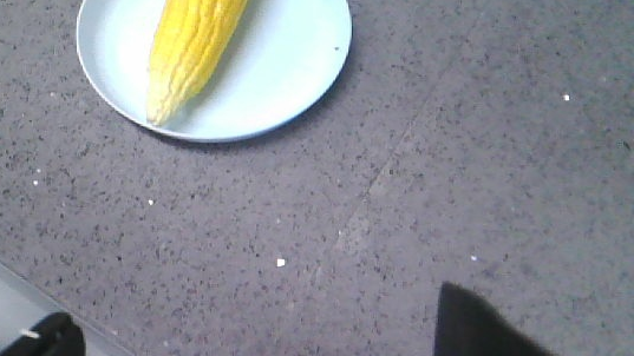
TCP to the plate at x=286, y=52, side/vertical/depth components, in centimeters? right: 2, up: 2, forward: 31
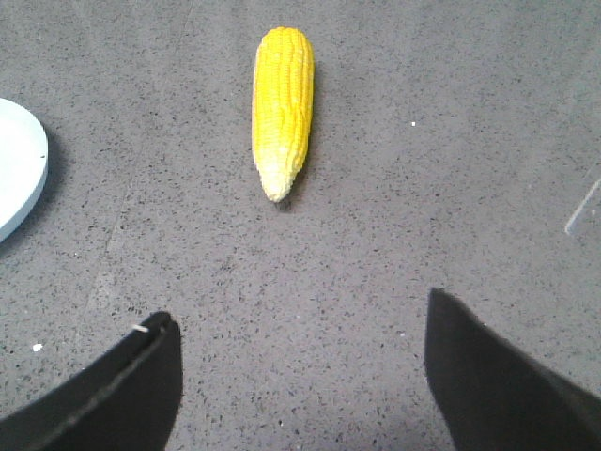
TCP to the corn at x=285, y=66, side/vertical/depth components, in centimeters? left: 2, up: 5, forward: 30
